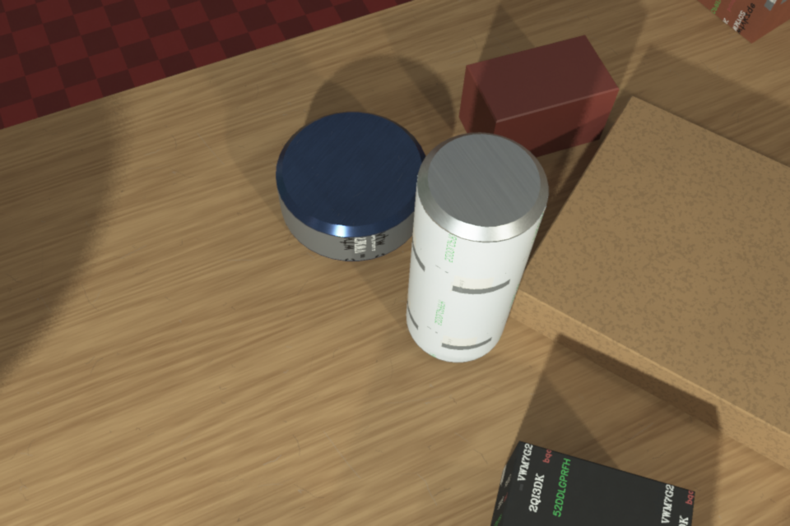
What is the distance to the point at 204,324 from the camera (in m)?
0.43

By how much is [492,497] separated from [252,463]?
0.392 ft

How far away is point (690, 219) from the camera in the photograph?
1.425 ft

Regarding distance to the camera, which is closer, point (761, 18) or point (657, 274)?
point (657, 274)

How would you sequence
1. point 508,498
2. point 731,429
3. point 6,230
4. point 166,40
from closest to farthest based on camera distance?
point 508,498 → point 731,429 → point 6,230 → point 166,40

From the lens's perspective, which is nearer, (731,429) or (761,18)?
(731,429)

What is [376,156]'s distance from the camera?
446 mm

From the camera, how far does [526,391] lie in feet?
1.37

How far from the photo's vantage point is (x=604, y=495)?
1.119 ft

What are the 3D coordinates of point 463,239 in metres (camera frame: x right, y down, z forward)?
(0.027, -0.009, 0.313)

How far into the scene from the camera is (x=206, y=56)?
4.991ft

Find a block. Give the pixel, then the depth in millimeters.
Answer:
(541, 96), 453 millimeters

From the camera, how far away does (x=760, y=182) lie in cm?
44.7

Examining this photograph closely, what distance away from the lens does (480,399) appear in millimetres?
416

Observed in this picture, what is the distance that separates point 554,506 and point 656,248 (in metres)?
0.16

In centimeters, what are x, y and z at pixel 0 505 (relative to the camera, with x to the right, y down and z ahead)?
(-18.9, 11.6, 38.5)

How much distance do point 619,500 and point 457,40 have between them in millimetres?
322

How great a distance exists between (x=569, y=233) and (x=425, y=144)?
115 millimetres
